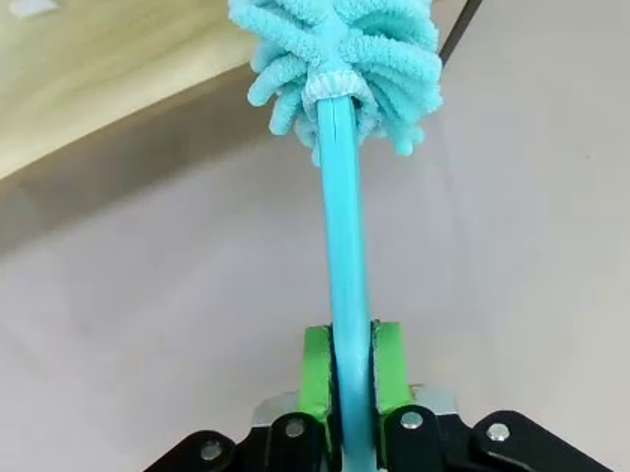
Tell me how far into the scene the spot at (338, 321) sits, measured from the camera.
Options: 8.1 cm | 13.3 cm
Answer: 13.3 cm
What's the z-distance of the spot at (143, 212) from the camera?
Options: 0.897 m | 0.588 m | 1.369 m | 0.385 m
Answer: 0.385 m
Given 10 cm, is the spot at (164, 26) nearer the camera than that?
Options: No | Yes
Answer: No
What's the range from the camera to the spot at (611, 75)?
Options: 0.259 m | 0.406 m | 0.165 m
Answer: 0.406 m
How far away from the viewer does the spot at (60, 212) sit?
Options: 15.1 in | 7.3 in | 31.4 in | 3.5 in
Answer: 15.1 in
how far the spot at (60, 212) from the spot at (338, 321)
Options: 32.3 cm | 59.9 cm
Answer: 32.3 cm
